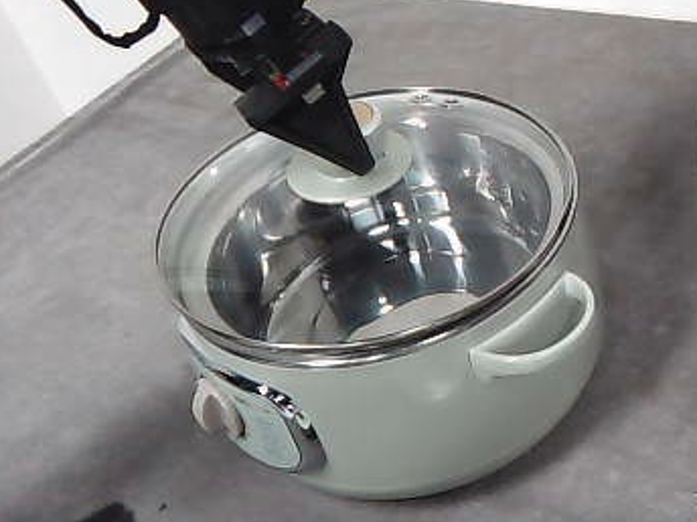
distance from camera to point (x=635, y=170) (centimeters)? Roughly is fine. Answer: ~70 cm
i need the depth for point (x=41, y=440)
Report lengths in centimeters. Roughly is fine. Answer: ~66 cm
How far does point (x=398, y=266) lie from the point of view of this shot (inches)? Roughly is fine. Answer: ~24 in
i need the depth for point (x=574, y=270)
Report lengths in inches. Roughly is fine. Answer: ~19 in
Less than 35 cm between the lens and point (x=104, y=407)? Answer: No
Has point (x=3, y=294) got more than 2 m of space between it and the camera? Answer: No
